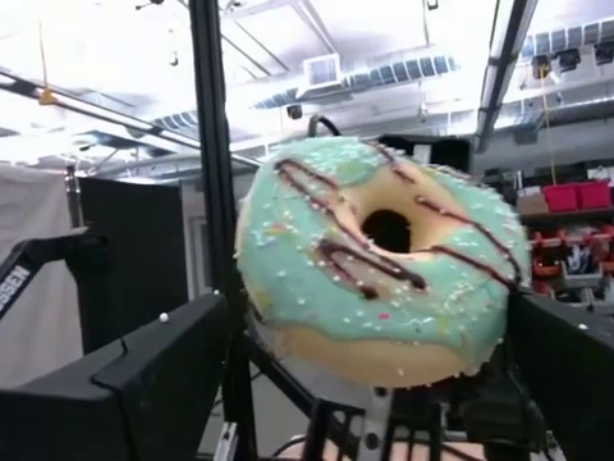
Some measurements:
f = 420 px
depth at the spot at (293, 204) - 0.11 meters
distance to the spot at (149, 122) minus distance to the spot at (420, 191) - 4.11 meters
the spot at (369, 318) depth - 0.09 meters
the spot at (159, 59) distance to camera - 3.49 meters
